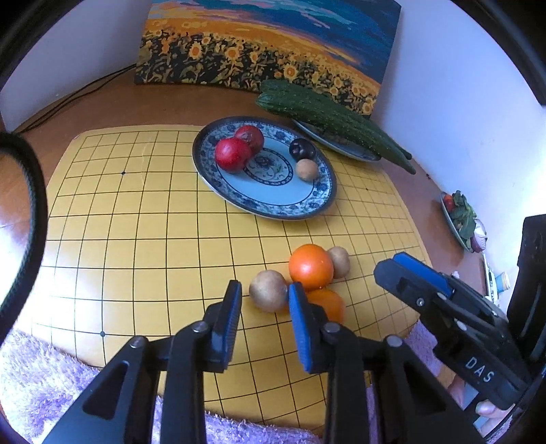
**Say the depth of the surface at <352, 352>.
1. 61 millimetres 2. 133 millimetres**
1.

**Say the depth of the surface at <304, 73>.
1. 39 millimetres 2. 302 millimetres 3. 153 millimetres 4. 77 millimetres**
2.

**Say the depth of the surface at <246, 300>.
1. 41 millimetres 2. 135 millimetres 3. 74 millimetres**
2.

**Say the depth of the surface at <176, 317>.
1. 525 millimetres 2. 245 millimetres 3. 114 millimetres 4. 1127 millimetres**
3.

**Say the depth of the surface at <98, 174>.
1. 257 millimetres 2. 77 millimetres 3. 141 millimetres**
3.

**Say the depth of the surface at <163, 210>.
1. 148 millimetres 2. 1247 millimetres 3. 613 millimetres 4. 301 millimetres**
1.

